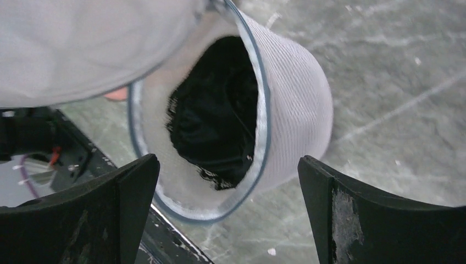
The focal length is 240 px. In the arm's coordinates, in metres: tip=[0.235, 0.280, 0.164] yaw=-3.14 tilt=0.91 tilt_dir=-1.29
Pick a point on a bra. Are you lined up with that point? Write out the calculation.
Bra: at (214, 121)
Spot straight below the gripper: (256, 151)
Error right in the image ≈ -0.045 m
Error up in the image ≈ 0.027 m
Image right, in the arm's axes = (cos(yaw), sin(yaw)) = (cos(-3.14), sin(-3.14)) = (-1.000, -0.002)
Image up, in the arm's axes = (-sin(yaw), cos(yaw)) = (0.002, -1.000)
Move = error right · image right + error up · image up = -0.045 · (-1.000, -0.002) + 0.027 · (0.002, -1.000) = (0.045, -0.027) m
Target = tip + move = (0.235, 0.280) + (0.045, -0.027) = (0.280, 0.253) m
Length of the move = √(0.045² + (-0.027)²) = 0.052 m
Lined up (within 0.02 m)? 0.052 ≥ 0.02, so no
